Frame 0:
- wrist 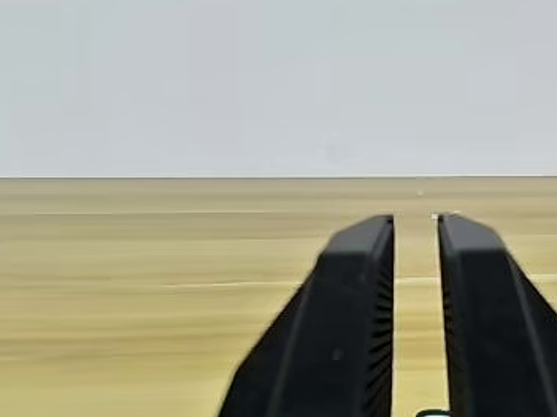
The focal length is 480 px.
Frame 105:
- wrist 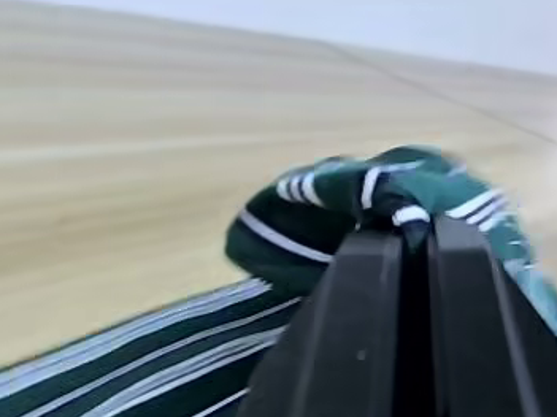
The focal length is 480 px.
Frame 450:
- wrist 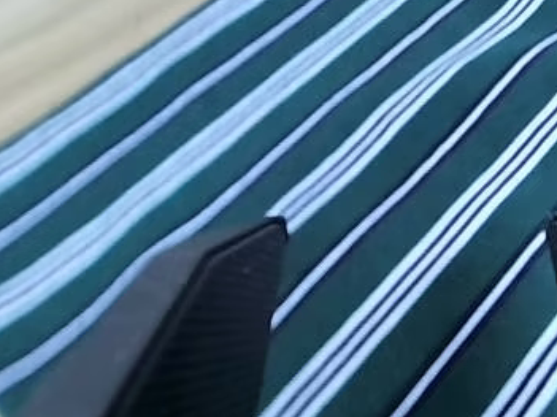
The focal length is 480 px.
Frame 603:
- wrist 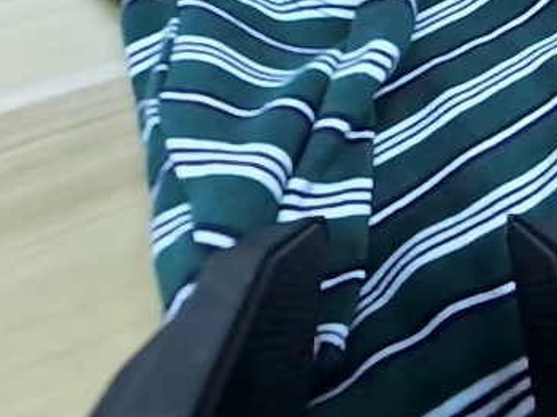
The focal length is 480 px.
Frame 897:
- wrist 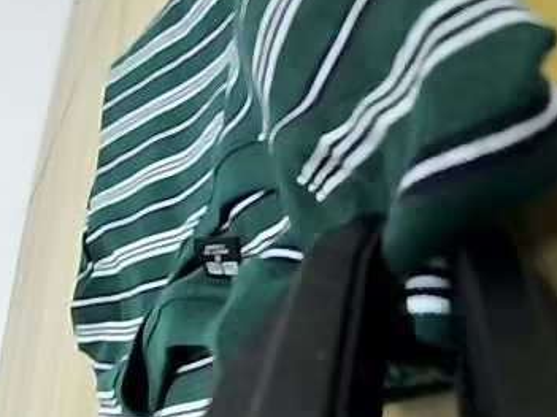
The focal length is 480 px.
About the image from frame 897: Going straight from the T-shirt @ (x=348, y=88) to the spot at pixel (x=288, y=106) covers 18mm.
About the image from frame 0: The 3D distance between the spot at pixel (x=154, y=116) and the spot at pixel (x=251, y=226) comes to 243mm.
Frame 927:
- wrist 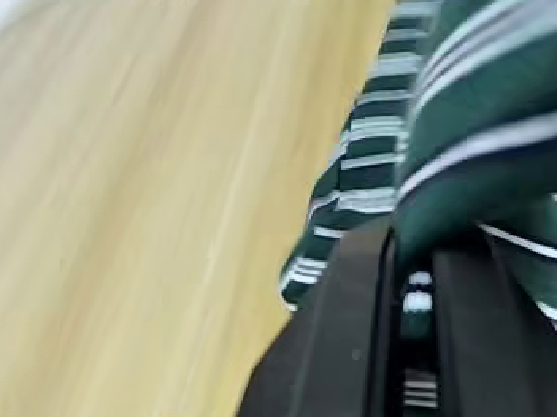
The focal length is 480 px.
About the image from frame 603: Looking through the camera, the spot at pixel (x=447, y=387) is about 91mm away.
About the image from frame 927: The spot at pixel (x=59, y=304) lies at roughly 317mm from the camera.
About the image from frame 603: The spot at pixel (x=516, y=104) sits 120mm from the camera.
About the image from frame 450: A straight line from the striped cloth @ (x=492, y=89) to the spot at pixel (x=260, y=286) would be 97mm long.
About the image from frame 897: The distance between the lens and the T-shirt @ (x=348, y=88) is 99mm.
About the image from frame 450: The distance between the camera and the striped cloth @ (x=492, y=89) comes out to 136mm.
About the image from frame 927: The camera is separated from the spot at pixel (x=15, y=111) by 532mm.
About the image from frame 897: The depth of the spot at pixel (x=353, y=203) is 95mm.
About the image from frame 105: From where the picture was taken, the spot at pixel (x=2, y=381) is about 203mm away.
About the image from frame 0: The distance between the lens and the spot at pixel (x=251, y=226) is 516mm.
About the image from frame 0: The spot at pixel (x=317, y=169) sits 666mm from the camera.
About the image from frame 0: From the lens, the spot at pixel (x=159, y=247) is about 472mm away.
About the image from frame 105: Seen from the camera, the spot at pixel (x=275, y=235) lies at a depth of 124mm.
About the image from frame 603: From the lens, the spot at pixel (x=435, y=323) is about 94mm away.
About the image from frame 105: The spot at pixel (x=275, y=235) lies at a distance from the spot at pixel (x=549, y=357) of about 78mm.
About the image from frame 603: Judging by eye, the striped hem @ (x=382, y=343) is 95mm from the camera.
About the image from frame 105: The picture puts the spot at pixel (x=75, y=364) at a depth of 211mm.
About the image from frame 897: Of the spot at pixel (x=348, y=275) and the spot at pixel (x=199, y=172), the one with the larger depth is the spot at pixel (x=199, y=172).
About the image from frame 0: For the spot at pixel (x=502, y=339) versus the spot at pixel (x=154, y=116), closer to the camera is the spot at pixel (x=502, y=339).
